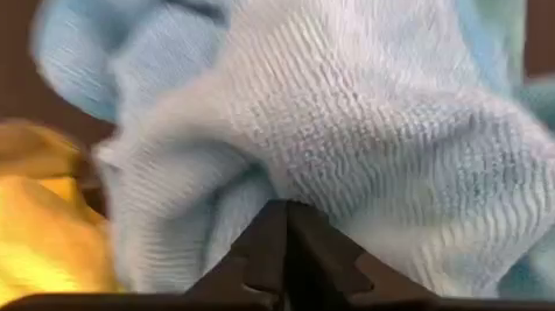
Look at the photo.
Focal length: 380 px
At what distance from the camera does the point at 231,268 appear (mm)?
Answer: 65 millimetres.
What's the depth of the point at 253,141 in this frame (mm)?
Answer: Around 100 millimetres.
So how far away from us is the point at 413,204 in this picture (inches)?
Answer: Depth: 4.1 inches.
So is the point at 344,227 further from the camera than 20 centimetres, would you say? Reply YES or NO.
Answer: NO
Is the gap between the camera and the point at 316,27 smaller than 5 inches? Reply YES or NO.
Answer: YES
